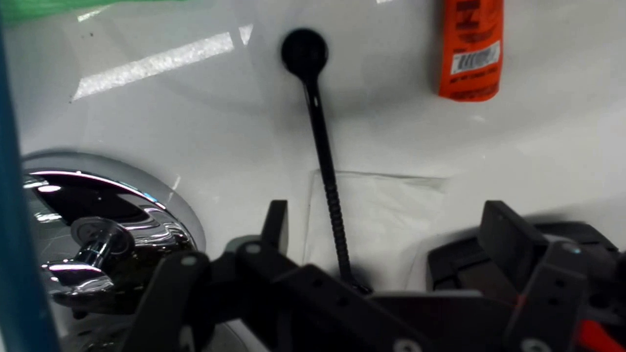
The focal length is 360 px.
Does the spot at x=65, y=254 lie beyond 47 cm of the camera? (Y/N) N
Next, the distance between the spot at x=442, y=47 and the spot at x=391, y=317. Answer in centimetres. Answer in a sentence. The 3D distance between the spot at x=442, y=47 and the spot at x=391, y=317 comes to 12.7 cm.
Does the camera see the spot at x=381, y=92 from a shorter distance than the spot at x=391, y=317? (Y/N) N
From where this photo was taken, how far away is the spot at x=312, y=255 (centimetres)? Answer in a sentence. The spot at x=312, y=255 appears at a camera distance of 25.0 cm.
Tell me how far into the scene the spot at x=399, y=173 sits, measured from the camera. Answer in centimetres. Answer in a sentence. The distance from the camera to the spot at x=399, y=173 is 21.1 cm.
